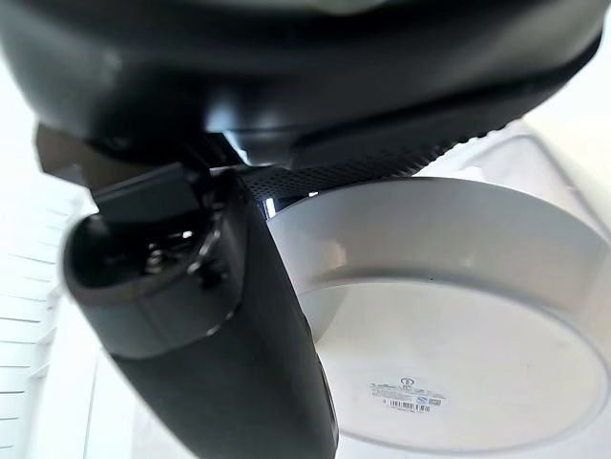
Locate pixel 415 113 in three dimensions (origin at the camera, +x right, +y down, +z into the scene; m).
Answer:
(0.024, -0.027, 0.062)

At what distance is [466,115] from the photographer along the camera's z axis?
63 millimetres

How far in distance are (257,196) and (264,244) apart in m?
0.045

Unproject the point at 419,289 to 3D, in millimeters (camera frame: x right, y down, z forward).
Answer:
(42, 18, 105)

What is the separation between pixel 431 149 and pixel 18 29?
85mm

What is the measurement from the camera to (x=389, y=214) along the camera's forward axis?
0.107 m

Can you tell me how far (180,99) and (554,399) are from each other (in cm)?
19.4

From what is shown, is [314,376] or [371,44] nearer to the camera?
[371,44]

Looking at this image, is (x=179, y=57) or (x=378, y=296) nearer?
(x=179, y=57)

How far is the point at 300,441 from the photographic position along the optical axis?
0.262 ft

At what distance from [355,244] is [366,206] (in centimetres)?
1.5

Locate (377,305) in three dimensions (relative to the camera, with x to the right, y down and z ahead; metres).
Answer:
(0.030, 0.027, 0.118)

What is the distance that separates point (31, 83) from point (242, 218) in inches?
1.65

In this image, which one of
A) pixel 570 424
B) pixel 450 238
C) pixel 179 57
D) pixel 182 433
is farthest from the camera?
pixel 570 424

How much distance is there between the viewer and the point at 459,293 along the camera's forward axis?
104 millimetres

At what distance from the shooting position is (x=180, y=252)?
5.4cm

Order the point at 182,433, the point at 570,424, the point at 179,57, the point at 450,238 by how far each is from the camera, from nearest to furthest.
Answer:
the point at 179,57, the point at 182,433, the point at 450,238, the point at 570,424

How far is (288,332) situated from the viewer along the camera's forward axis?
7.2 cm

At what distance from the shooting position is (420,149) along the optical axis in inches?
3.01

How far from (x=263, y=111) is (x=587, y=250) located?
0.434 feet

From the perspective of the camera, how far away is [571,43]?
2.17 inches

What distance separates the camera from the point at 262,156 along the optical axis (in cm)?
6.4
